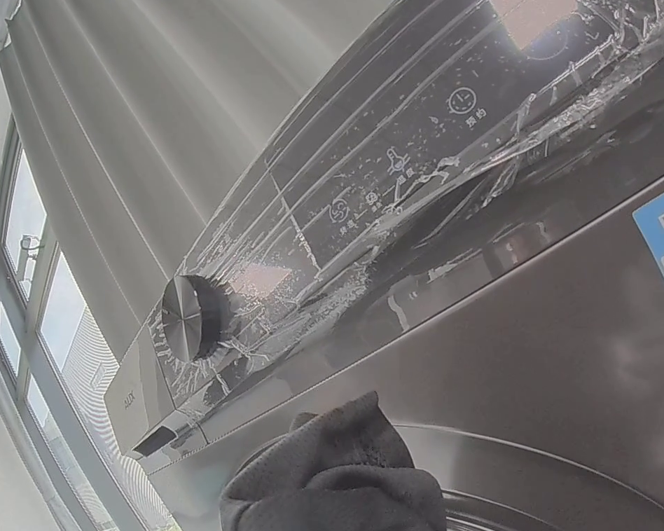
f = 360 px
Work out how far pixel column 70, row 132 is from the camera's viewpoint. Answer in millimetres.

About 1014 millimetres.

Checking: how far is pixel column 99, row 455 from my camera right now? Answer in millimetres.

About 1935 millimetres.

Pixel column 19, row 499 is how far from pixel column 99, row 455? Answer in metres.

About 1.259 metres.

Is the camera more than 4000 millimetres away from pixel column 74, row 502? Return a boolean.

False

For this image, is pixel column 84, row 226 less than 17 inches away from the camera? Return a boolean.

False

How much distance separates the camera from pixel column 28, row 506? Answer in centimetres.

About 199.8 centimetres.

